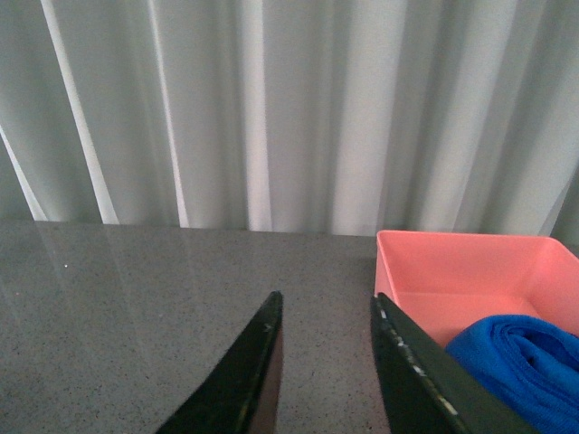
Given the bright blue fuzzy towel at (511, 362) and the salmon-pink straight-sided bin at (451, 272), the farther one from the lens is the salmon-pink straight-sided bin.
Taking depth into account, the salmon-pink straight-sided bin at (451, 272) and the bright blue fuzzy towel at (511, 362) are 206 millimetres apart.
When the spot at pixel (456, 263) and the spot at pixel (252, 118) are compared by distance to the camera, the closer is the spot at pixel (456, 263).
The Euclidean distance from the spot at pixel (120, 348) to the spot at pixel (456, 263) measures 476 millimetres.
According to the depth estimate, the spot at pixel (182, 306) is 523 millimetres from the camera.
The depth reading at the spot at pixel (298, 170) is 663 millimetres.
